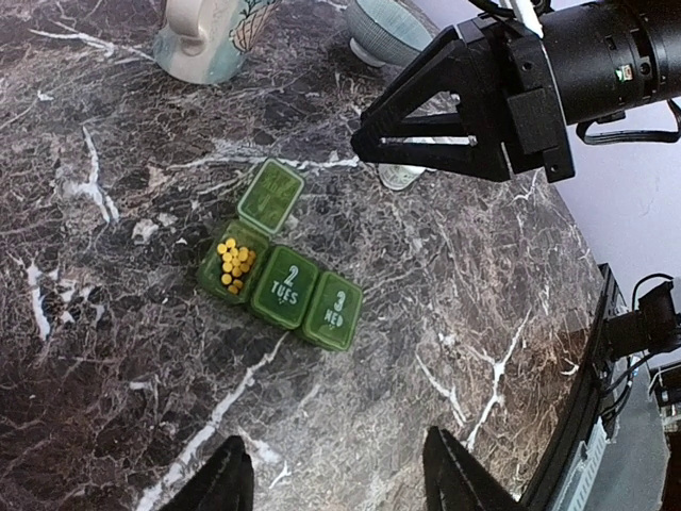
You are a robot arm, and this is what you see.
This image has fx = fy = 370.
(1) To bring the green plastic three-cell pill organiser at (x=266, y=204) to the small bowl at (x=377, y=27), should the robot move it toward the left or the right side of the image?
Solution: right
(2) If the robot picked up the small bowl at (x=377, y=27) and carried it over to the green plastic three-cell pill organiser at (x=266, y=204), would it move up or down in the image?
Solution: down
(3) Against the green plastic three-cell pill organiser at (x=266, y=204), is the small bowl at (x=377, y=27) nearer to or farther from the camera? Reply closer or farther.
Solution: farther
